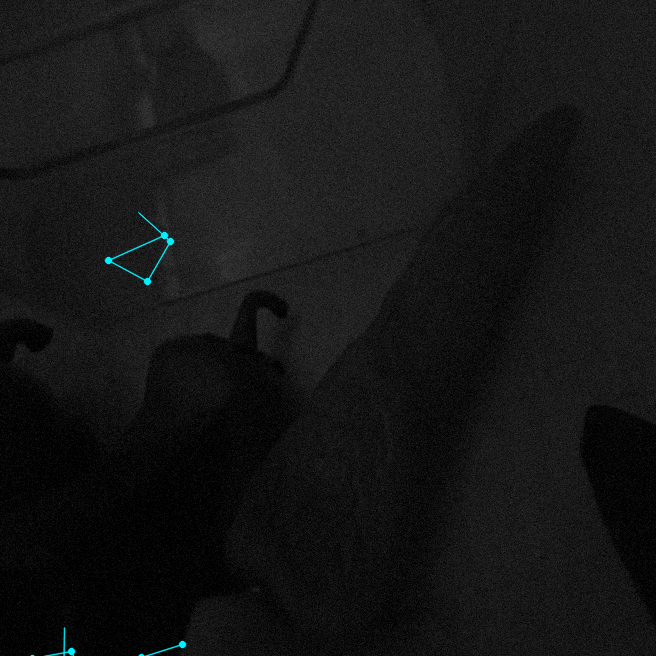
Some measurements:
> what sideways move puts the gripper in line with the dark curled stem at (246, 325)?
left by 38 mm
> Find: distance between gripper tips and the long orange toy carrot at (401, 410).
about 16 mm
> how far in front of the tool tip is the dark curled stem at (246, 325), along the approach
about 52 mm
